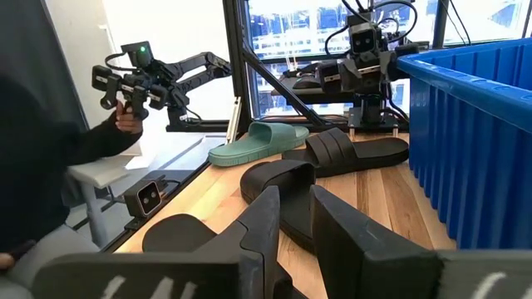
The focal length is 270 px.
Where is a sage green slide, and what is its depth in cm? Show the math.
Position in the image: (272, 138)
Opposite edges: (208, 154), (304, 127)
Span in the image = sqrt((304 - 208)^2 + (154 - 127)^2) = 100 px
Real span ≈ 23.4 cm
Depth = focal length * real span / span in the image = 270 * 23.4 / 100 = 63.2 cm
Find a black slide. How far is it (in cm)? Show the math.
Position in the image: (338, 156)
Opposite edges: (342, 131), (348, 172)
Span in the image = sqrt((348 - 342)^2 + (172 - 131)^2) = 41 px
Real span ≈ 7.9 cm
Depth = focal length * real span / span in the image = 270 * 7.9 / 41 = 52.0 cm
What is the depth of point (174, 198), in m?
0.48
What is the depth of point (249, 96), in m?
0.77
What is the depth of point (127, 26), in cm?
210.0
